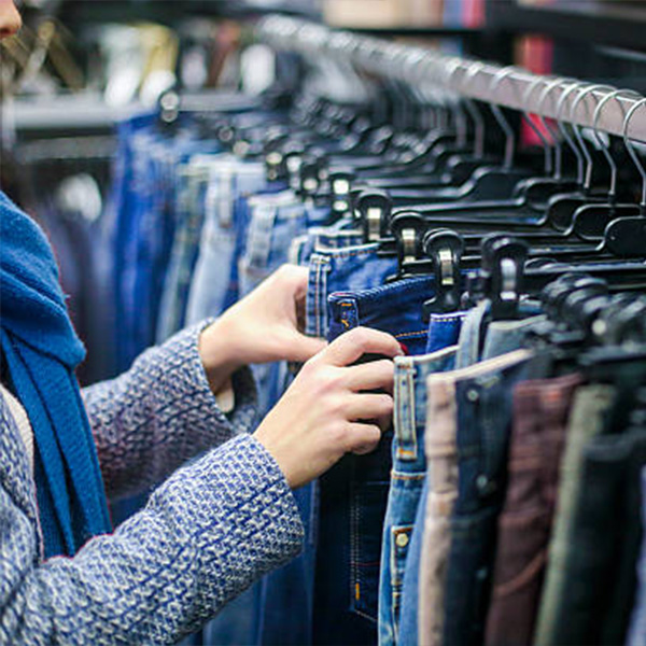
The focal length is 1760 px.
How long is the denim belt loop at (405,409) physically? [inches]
Roughly 2.7 in.
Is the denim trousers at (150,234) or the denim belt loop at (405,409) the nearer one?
Pretty sure it's the denim belt loop.
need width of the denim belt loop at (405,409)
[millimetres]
My estimate is 13 mm.
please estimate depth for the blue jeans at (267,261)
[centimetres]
About 152.8 cm from the camera.
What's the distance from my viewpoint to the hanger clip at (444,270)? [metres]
1.240 m, roughly.
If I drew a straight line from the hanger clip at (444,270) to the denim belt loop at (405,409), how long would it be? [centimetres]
Looks like 13.0 cm.
